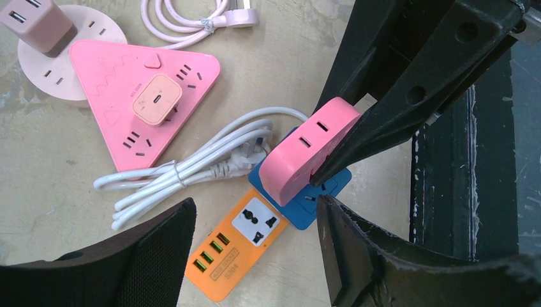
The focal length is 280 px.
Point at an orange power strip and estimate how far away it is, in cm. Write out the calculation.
Location: (222, 259)
Opposite edges: (215, 228), (254, 263)
Apparent span = √((254 − 215)² + (263 − 228)²) = 52 px
True span ≈ 4.9 cm
Depth = focal length × true span / apparent span = 280 × 4.9 / 52 = 26.4 cm
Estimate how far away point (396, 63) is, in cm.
16.1
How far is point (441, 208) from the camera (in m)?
0.291
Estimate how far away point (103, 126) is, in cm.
25.0
